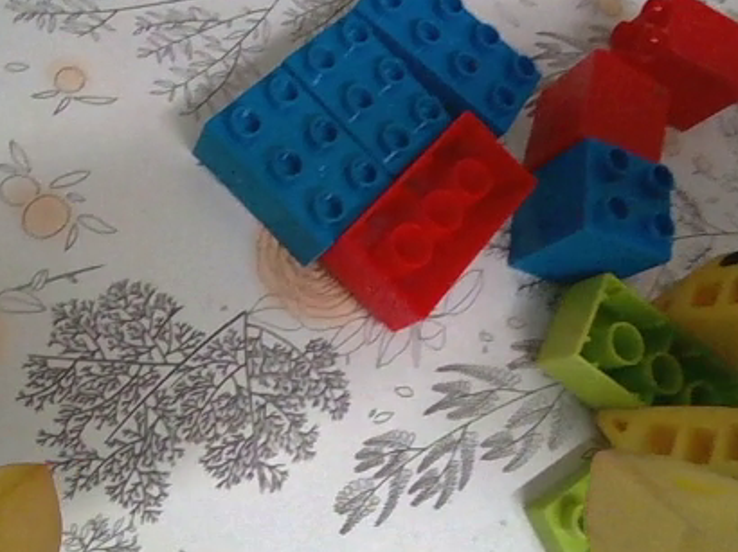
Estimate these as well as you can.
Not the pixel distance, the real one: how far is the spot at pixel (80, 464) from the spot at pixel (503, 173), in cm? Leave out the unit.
14.5
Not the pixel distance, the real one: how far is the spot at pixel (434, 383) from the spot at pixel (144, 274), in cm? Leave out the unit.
9.1
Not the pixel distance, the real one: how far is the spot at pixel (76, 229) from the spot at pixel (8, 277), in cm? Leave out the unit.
2.1
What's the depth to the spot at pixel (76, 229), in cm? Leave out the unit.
18.2
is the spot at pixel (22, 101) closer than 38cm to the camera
yes
